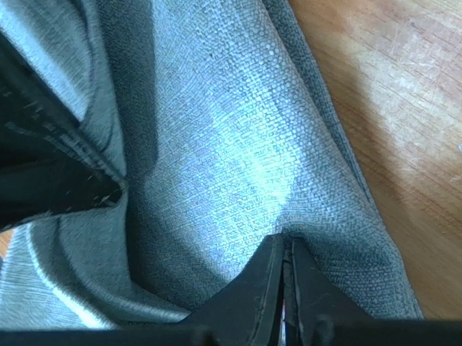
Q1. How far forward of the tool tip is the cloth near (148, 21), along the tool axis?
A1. 59 mm

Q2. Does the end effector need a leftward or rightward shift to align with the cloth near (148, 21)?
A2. left

